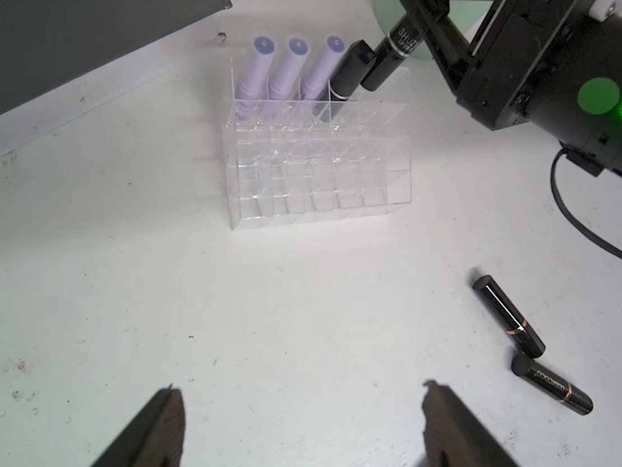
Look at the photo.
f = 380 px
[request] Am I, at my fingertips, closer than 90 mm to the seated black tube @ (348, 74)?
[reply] no
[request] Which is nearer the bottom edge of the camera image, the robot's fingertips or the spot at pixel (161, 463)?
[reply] the spot at pixel (161, 463)
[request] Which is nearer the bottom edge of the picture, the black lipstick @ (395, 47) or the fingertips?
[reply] the fingertips
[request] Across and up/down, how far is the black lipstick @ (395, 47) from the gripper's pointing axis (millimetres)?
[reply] right: 61 mm; up: 54 mm
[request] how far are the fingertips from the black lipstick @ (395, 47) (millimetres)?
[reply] 225 mm
